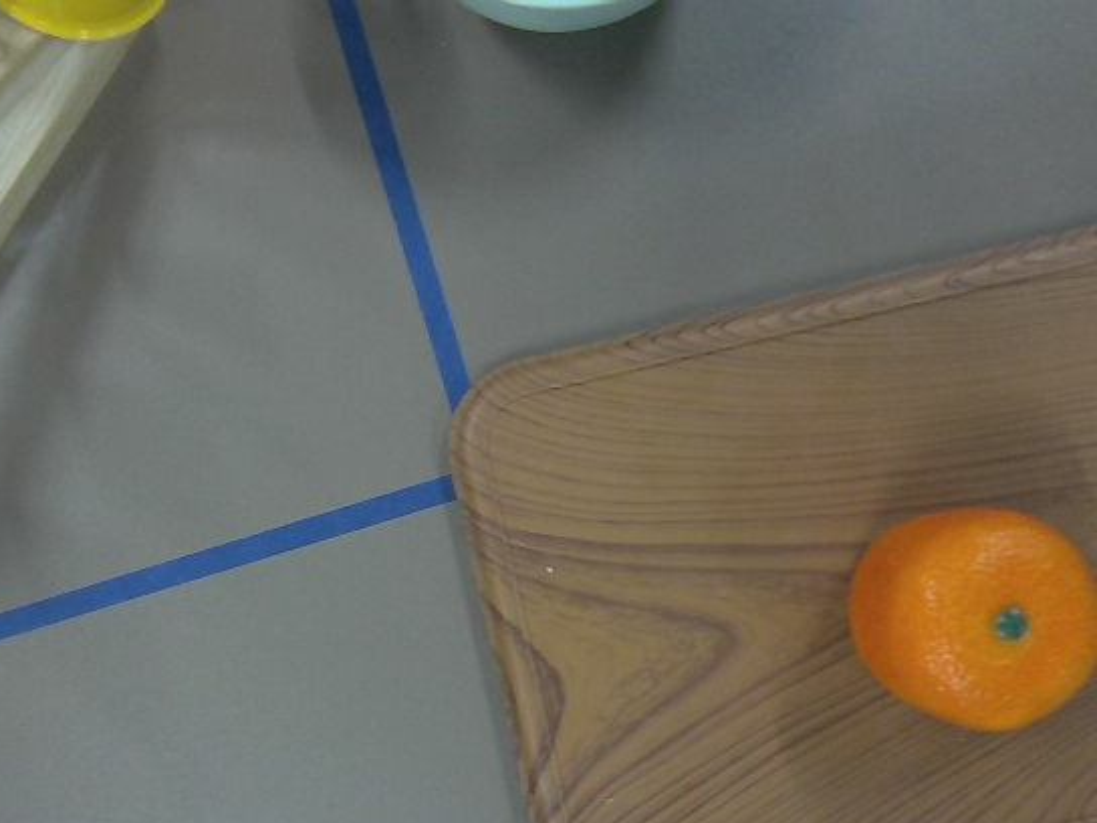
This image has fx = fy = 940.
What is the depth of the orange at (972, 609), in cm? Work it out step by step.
Real span ~ 6.9 cm
Edge pixels: (972, 509), (972, 729)
Span in pixels = 729 - 509 = 220 px
Depth = focal length * real span / span in pixels = 940 * 6.9 / 220 = 29.5 cm
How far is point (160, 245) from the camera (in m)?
0.36
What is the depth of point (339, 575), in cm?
35.2
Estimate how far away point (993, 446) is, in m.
0.33
